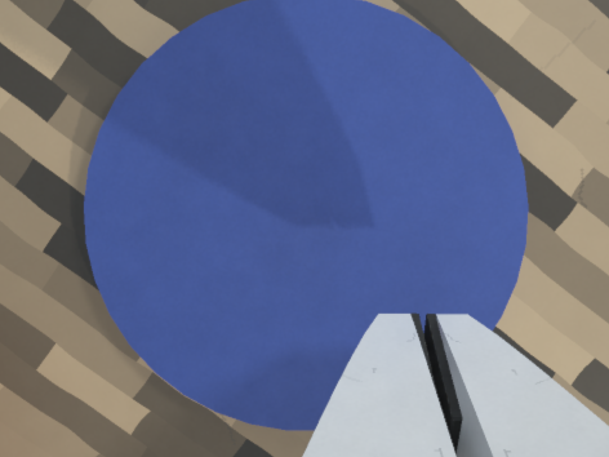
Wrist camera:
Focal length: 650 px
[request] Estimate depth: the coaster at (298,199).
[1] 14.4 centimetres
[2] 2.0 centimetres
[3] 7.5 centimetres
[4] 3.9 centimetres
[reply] [1] 14.4 centimetres
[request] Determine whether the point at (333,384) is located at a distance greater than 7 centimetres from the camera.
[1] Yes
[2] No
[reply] [1] Yes
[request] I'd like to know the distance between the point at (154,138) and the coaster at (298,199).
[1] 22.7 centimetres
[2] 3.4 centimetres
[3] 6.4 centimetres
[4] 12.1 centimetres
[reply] [2] 3.4 centimetres
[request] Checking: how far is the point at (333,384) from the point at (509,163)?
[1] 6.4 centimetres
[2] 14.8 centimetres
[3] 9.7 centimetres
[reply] [1] 6.4 centimetres
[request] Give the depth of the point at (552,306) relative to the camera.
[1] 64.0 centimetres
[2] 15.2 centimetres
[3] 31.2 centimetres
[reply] [2] 15.2 centimetres
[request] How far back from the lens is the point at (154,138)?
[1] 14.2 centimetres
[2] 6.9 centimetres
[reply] [1] 14.2 centimetres
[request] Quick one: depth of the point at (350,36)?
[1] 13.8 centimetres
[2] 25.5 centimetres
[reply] [1] 13.8 centimetres
